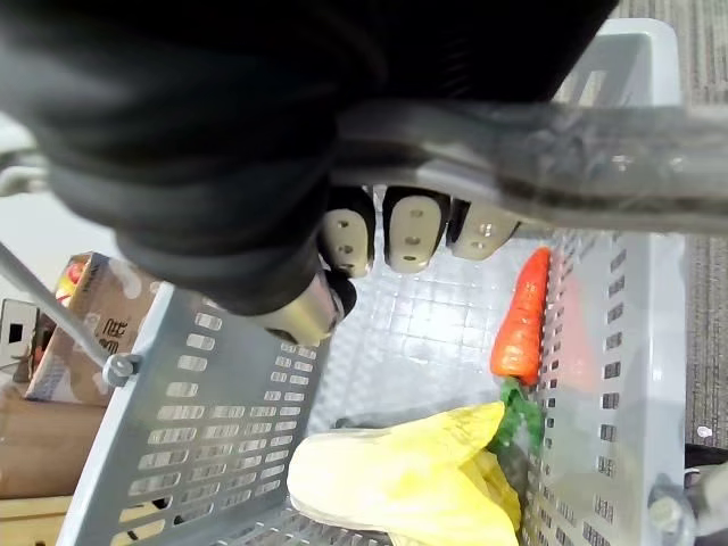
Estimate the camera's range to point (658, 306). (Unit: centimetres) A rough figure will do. 12 cm
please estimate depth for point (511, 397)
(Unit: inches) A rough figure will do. 12 in
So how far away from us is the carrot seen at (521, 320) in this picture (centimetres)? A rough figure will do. 30 cm
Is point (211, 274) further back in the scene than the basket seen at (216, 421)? no
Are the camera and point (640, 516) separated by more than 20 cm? no
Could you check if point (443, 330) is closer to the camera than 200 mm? no
